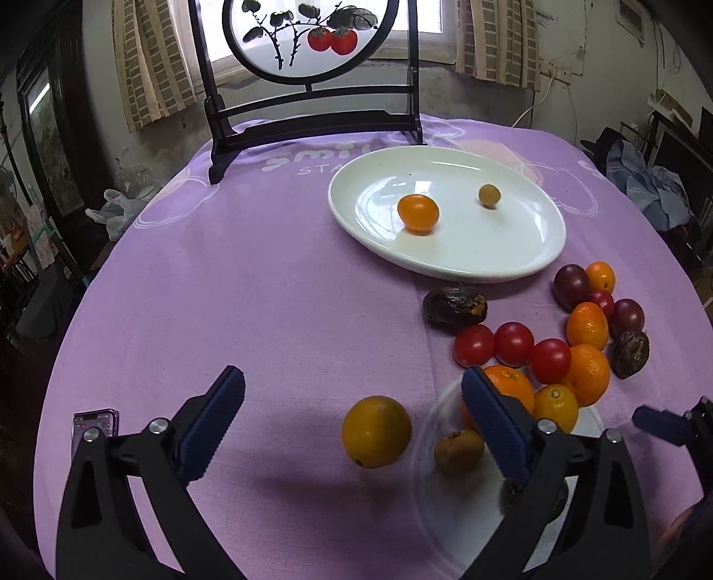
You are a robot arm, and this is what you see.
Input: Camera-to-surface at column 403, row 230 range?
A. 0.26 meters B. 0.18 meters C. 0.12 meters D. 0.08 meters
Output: A
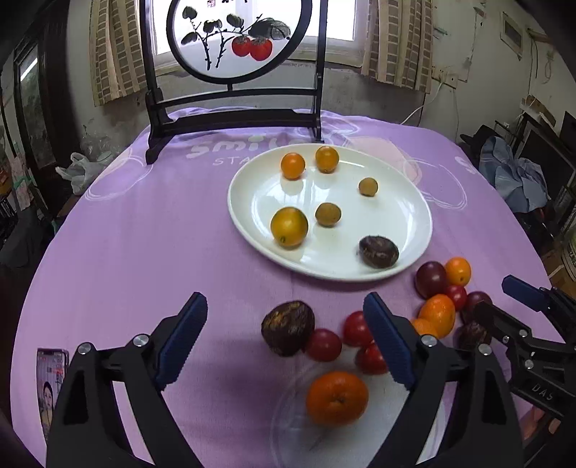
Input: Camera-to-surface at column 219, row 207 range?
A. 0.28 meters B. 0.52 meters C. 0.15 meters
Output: A
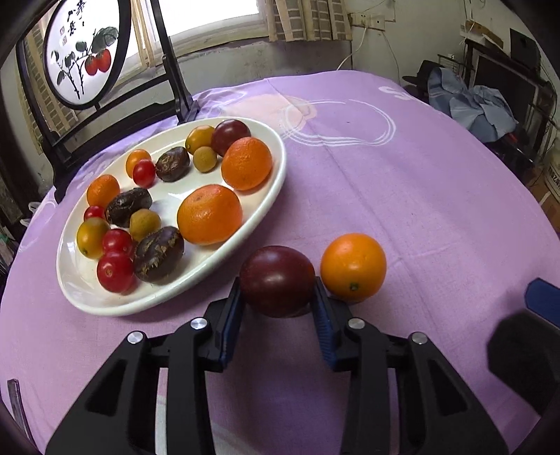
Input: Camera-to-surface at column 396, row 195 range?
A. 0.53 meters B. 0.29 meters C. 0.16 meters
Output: C
